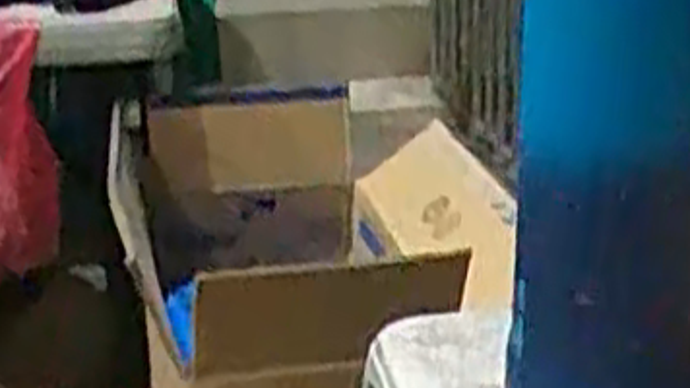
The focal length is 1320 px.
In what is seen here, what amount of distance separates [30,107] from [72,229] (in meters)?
0.144

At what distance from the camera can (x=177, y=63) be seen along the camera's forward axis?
57.18 inches

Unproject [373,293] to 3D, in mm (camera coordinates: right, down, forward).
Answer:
(22, 79, 1041)

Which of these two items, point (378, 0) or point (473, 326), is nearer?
point (473, 326)

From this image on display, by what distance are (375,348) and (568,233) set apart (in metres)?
0.173

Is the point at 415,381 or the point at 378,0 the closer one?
the point at 415,381

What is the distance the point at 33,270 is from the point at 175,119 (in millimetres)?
219

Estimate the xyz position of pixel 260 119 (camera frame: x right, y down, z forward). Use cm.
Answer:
(-9.0, -8.0, 143.1)

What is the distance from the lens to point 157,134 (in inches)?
57.32

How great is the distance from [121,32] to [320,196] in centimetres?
27.4

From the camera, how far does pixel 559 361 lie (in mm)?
904

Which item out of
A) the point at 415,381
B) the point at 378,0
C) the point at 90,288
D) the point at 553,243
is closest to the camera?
the point at 415,381

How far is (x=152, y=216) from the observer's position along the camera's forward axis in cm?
146.2

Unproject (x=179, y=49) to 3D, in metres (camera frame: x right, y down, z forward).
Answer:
(-0.178, -0.156, 1.442)

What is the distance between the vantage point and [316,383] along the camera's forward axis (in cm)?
110.1

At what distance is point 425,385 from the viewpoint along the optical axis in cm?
66.3

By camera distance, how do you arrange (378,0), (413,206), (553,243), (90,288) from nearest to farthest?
(553,243), (413,206), (90,288), (378,0)

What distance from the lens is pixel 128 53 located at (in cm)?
142.5

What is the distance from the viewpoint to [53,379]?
140.9 cm

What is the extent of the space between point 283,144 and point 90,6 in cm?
24.8

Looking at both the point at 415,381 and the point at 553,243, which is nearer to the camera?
the point at 415,381

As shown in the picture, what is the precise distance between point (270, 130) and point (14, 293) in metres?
0.315

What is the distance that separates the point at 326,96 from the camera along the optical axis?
56.55 inches
